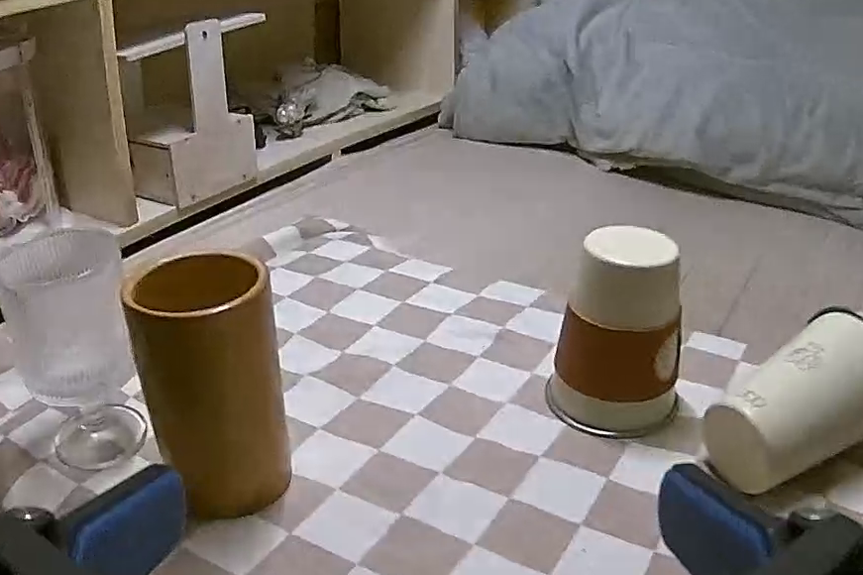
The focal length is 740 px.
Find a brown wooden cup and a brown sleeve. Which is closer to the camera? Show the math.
Brown wooden cup: at (209, 379), depth ≈ 32.0 cm
Brown sleeve: at (617, 339), depth ≈ 39.9 cm
Comparison: 32.0 < 39.9
Answer: brown wooden cup
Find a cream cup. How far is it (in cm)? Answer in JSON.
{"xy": [804, 399], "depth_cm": 34.6}
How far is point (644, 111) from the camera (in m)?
1.010
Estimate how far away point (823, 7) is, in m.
1.011
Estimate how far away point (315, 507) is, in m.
0.365
